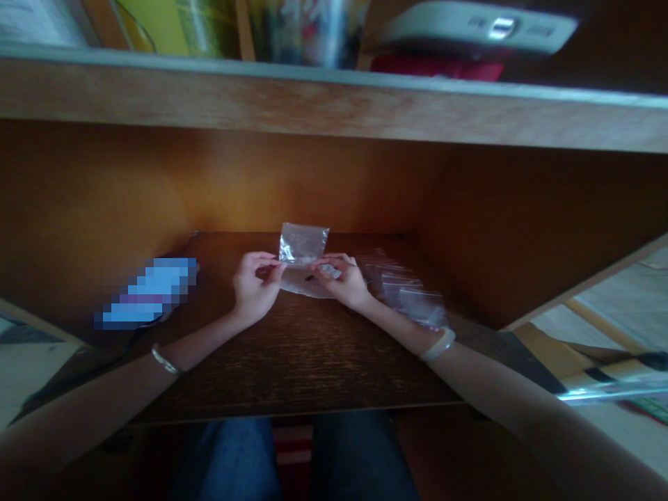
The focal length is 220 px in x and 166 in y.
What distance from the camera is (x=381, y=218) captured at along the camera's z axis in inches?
22.52

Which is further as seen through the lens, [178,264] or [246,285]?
[178,264]

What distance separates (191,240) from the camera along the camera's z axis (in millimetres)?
515

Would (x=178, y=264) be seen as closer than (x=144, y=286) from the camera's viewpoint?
No

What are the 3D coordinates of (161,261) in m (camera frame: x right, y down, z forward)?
(-0.275, 0.024, 0.334)

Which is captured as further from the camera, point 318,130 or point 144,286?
point 144,286

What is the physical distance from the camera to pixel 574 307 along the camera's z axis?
435 mm

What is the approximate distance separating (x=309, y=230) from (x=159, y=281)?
0.253m

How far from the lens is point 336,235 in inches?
24.32

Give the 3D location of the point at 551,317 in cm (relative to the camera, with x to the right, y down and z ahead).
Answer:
(47.9, 19.7, 52.5)

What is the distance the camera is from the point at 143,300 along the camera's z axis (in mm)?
301

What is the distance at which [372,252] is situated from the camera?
1.711 ft

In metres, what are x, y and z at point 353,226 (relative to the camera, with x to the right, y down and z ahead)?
(0.049, -0.083, 0.589)

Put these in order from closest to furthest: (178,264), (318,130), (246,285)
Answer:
1. (318,130)
2. (246,285)
3. (178,264)

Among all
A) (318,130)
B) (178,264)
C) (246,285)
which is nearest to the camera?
(318,130)

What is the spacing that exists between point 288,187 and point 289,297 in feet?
1.041

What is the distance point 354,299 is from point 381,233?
344 millimetres

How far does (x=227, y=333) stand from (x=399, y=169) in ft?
1.667

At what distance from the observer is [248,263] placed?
0.310 m

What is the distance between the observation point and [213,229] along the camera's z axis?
20.93 inches

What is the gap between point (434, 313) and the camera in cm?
36.5

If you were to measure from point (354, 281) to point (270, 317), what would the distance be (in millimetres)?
150

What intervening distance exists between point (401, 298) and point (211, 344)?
293 mm
